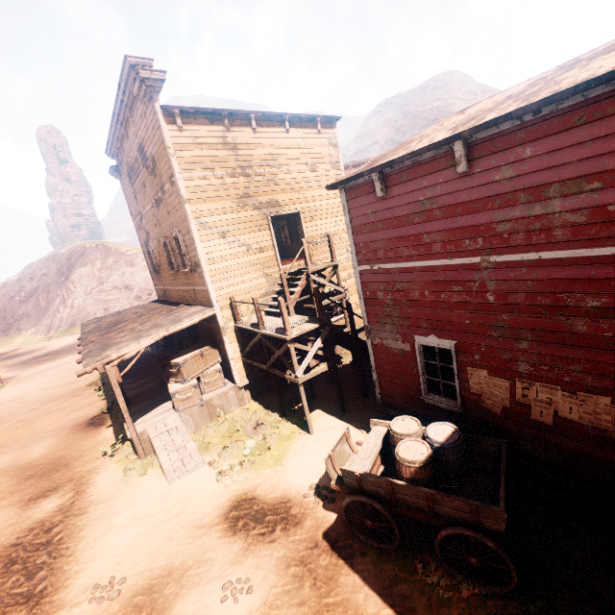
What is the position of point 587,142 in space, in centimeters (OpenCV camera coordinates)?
(368, -217, 404)

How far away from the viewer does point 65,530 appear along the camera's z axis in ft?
26.7

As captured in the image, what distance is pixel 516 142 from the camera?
4613 millimetres

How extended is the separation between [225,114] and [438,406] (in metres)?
12.0

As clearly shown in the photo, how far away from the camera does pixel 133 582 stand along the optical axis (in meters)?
6.38

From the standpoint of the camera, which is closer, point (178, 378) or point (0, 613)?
point (0, 613)

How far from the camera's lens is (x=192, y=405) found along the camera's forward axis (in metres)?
11.3

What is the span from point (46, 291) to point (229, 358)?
209 ft

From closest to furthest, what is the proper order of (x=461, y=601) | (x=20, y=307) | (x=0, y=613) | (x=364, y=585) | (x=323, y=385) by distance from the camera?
(x=461, y=601) → (x=364, y=585) → (x=0, y=613) → (x=323, y=385) → (x=20, y=307)

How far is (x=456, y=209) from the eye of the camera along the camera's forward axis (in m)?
5.59

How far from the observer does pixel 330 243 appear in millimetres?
12367

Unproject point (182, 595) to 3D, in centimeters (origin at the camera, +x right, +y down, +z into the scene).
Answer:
(-242, 554, 592)

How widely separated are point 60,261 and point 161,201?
64.1 m

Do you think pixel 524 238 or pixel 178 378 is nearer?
pixel 524 238

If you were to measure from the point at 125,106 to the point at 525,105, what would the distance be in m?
13.9

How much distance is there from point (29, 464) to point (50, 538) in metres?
5.45

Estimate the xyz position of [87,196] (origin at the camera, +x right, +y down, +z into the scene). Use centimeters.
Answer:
(-5485, -2772, 7681)

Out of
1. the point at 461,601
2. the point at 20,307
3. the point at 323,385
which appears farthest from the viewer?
the point at 20,307

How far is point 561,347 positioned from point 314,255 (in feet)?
34.7

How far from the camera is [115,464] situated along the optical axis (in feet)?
34.6

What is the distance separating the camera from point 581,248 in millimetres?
4395

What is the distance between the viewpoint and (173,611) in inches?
224
